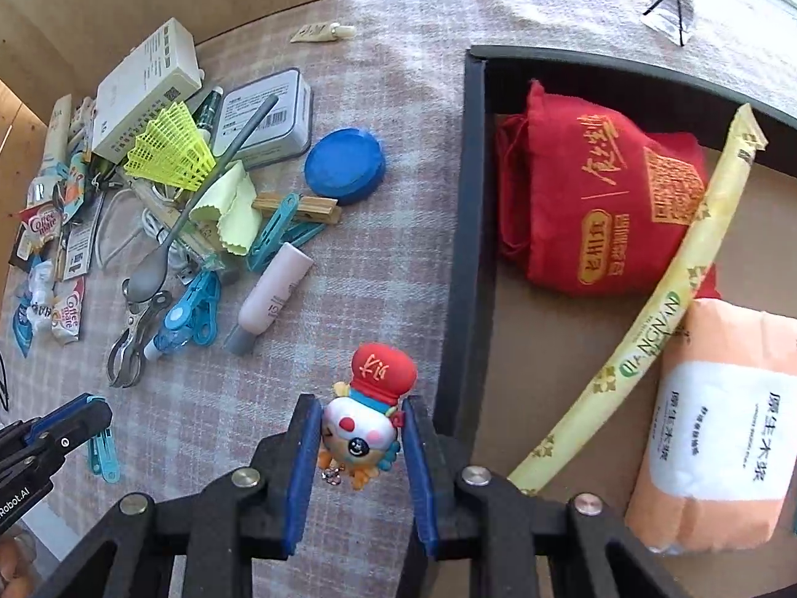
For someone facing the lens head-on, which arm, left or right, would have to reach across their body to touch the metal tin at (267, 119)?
left
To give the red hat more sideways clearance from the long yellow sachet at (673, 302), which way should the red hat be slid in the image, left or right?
left
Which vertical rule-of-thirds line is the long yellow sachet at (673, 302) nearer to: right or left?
right
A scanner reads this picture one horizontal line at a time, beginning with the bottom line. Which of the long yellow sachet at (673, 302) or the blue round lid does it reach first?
the long yellow sachet
